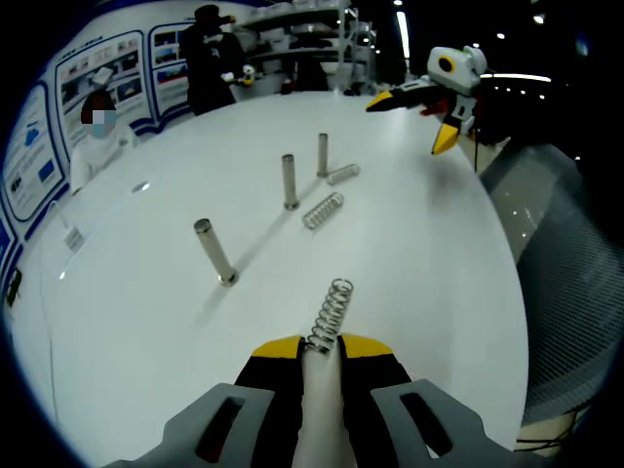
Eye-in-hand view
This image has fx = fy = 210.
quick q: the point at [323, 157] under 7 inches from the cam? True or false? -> false
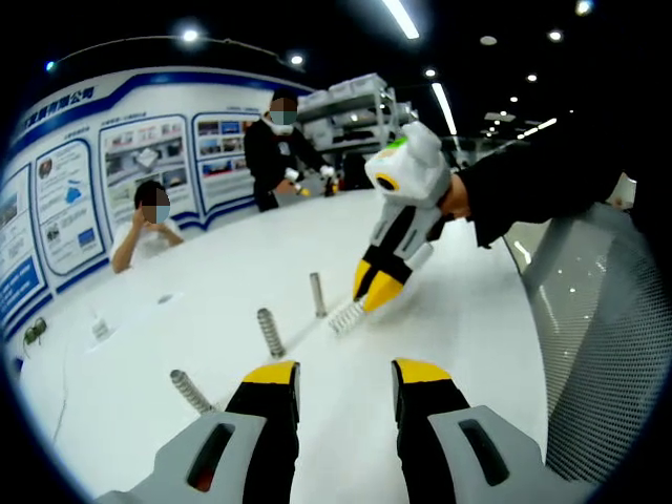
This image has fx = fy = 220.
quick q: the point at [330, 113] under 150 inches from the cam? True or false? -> true
